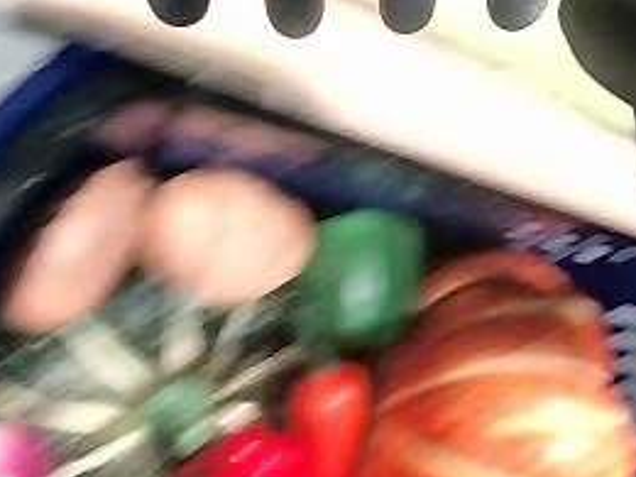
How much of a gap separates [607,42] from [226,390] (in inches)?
16.03

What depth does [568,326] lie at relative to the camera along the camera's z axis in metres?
0.43

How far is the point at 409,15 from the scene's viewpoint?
0.17 meters

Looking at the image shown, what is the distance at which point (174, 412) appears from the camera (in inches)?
17.48

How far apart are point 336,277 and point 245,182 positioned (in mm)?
79

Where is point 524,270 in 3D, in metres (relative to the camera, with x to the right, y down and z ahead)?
(0.121, 0.019, 0.445)

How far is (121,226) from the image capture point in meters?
0.40

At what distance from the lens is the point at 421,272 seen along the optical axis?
0.45m

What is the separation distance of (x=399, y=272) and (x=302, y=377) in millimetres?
82

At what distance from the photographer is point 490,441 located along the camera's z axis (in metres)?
0.40

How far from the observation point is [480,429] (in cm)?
40.5

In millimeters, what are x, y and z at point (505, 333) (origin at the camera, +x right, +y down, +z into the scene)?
(105, 53, 428)

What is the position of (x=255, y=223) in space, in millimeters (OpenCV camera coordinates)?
(-32, -8, 397)

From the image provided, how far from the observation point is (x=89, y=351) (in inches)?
17.06

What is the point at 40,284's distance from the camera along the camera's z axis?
1.296 feet
